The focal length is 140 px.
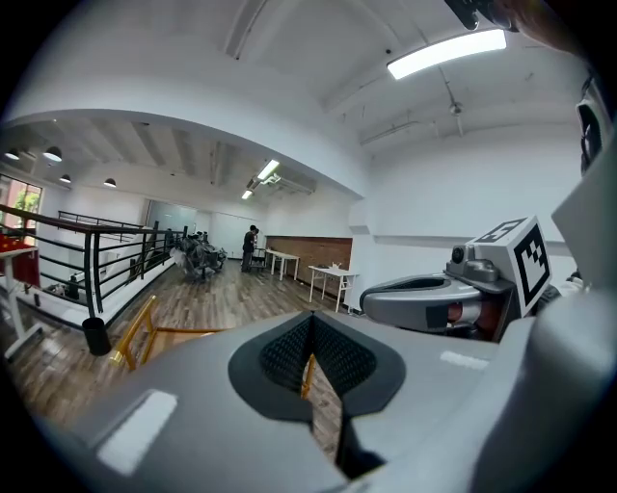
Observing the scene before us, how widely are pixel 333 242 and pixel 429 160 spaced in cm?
254.2

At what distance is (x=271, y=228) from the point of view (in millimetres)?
6212

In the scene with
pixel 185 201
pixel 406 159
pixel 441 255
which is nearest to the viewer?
pixel 441 255

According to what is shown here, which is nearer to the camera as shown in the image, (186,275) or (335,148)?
(335,148)

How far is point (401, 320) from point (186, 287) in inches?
133.85

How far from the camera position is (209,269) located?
2.886m

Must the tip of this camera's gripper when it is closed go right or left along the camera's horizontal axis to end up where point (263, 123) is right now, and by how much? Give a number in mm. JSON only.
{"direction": "left", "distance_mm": 549}

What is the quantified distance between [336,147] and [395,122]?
108.8 centimetres

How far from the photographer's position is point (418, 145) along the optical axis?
6.061 ft

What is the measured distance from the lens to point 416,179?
1900mm

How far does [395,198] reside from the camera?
2177mm

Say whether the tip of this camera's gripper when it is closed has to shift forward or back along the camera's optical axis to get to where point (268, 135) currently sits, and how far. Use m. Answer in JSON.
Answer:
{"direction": "forward", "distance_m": 1.290}

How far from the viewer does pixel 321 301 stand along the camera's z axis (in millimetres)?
2924

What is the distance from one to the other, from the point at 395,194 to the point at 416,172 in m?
0.507

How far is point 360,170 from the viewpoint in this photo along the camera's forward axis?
235.7cm

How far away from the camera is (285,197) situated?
552.0 centimetres

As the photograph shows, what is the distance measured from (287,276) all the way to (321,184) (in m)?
3.134

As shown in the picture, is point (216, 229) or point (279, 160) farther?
point (216, 229)

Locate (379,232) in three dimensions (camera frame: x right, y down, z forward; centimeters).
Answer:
(117.8, -16.8, 236.7)

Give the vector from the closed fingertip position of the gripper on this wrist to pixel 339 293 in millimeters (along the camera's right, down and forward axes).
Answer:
(461, 774, 2147)

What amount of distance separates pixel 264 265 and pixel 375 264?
415.1cm

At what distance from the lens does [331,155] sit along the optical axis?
195.0 centimetres

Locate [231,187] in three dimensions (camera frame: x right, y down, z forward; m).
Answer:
(-3.335, -2.330, 5.500)

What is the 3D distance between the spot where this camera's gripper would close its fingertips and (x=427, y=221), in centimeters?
238.0

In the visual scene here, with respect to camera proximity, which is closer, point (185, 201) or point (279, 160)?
point (279, 160)

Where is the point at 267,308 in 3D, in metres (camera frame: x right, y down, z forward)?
(-0.724, 1.114, 2.256)

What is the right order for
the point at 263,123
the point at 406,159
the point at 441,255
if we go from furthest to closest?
the point at 406,159 > the point at 441,255 > the point at 263,123
